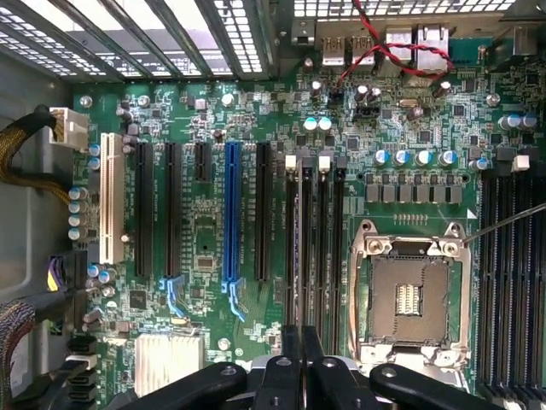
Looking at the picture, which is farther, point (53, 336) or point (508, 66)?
point (53, 336)

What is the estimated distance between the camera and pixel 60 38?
171 millimetres

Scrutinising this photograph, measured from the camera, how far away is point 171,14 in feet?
0.485

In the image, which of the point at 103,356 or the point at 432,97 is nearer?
the point at 432,97

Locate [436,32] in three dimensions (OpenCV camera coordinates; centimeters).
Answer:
(9.2, -9.8, 18.5)

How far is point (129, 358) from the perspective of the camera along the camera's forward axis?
0.236 metres

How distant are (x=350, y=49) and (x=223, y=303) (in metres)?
0.186

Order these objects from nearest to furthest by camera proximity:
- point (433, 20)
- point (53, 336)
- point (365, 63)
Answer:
point (433, 20) → point (365, 63) → point (53, 336)

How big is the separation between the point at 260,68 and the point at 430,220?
0.475ft

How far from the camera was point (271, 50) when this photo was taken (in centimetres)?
18.7

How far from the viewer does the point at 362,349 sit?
218mm

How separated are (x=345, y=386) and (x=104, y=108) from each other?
231 millimetres

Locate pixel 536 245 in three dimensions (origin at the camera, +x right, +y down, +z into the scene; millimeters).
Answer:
(165, 23, 207)

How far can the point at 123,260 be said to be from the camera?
9.16 inches

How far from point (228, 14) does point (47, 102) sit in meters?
0.151

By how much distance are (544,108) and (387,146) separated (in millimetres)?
101

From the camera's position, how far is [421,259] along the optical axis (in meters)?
0.216

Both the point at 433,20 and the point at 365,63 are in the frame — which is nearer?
the point at 433,20

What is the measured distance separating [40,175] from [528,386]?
0.337 m

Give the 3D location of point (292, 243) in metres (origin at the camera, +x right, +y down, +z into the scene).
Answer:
(0.013, 0.023, 0.222)

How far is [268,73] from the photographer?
0.213 metres

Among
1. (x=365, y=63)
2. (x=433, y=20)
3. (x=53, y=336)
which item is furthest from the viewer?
(x=53, y=336)

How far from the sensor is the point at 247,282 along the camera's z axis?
228 millimetres
